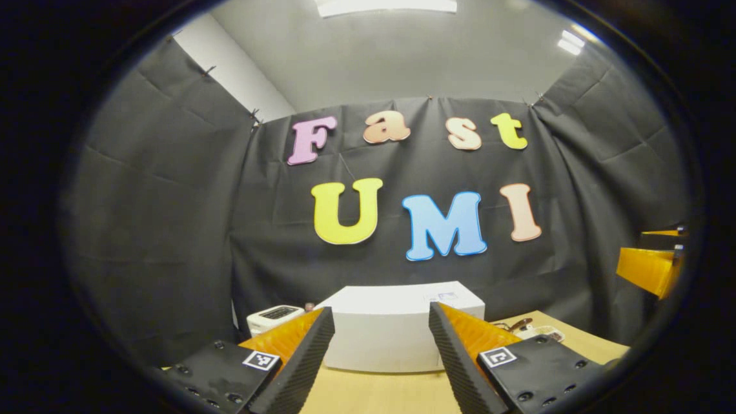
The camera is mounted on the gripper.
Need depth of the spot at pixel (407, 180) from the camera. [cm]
Its depth is about 97.5 centimeters.
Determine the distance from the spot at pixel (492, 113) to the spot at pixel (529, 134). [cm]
Straight line: 29.2 centimeters.
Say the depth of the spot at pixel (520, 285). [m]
The spot at pixel (520, 285) sits about 0.690 meters away.
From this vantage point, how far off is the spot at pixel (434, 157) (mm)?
I'd estimate 992 millimeters.
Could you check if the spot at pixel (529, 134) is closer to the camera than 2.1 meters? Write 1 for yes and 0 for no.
1
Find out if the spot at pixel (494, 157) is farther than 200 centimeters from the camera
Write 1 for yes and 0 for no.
0
